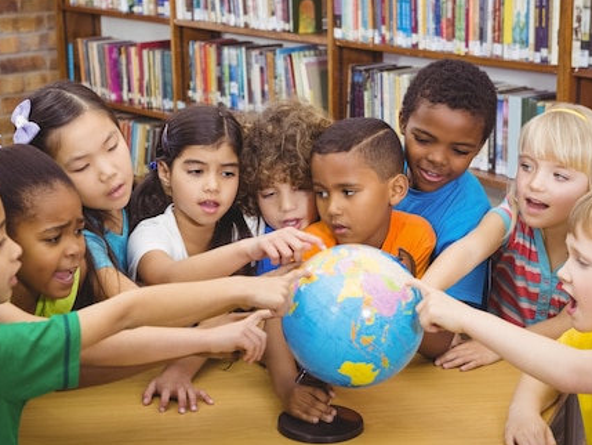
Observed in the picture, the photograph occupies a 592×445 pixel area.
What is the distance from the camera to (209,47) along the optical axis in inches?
232

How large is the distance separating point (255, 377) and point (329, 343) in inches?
20.3

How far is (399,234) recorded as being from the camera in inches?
106

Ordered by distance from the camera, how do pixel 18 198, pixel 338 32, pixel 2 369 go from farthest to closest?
pixel 338 32 > pixel 18 198 > pixel 2 369

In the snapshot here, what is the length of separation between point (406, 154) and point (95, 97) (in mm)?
860

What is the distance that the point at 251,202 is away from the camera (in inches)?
114

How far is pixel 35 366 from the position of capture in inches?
74.9

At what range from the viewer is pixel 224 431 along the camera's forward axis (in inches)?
88.8

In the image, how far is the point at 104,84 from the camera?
6.84m

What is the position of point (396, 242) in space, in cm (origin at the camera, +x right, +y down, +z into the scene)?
(25, 5, 269)

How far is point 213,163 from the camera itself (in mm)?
2769

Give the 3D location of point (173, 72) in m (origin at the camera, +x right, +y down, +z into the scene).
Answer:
(-0.71, -0.87, 6.14)

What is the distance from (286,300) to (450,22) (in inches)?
108

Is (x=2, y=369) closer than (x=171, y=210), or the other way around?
(x=2, y=369)

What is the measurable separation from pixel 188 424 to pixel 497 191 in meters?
2.86

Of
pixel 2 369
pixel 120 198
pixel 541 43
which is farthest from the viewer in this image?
pixel 541 43

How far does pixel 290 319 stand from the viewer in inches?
84.4

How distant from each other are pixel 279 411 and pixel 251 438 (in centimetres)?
14

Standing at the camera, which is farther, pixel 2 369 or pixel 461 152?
pixel 461 152

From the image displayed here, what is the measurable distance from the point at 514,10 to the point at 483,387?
232 cm

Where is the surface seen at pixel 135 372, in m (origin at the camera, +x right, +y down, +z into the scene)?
(-0.36, 0.34, 2.37)

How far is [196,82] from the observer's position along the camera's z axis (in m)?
6.05

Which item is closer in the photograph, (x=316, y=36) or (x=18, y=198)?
(x=18, y=198)
